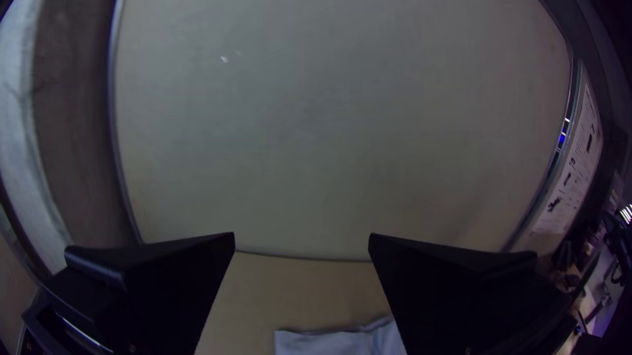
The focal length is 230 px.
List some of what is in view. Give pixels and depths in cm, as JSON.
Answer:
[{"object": "t-shirt", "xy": [336, 342], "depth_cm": 39.0}]

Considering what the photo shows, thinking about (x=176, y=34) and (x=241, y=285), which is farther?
(x=241, y=285)

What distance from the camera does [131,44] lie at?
308 mm

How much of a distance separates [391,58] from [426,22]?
5.18 inches

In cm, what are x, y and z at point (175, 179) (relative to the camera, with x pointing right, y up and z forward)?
(-29.3, 0.1, 47.3)

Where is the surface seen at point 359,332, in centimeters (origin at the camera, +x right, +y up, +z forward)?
(13.2, -34.7, 42.0)

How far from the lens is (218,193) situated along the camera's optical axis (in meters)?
0.50

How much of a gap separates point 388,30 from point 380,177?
330 millimetres

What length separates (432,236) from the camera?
620 millimetres

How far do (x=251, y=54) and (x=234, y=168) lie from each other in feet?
0.78

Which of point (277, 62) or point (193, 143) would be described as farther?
point (193, 143)

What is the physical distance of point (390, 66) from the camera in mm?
392

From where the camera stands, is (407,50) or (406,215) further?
(406,215)

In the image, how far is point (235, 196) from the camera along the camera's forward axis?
50.8 centimetres

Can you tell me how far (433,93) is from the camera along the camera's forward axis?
0.42 m

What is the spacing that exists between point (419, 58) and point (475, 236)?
67.3cm

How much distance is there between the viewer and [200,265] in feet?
0.23

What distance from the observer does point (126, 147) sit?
1.367 ft
